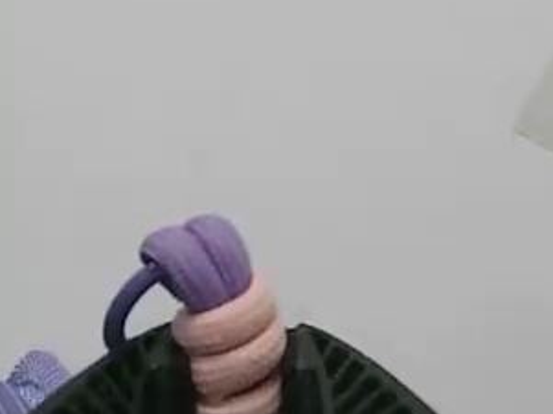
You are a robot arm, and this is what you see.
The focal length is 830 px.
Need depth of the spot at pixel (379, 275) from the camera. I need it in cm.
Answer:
Roughly 47.8 cm.
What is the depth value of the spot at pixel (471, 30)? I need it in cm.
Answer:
I'd estimate 46.6 cm.
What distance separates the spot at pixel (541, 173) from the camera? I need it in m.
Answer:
Its depth is about 0.458 m.
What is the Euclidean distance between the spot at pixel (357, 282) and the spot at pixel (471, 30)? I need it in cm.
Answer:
Roughly 15.8 cm.
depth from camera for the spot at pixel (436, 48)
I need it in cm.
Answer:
It's about 47.0 cm away.
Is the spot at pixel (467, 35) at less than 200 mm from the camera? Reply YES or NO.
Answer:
NO
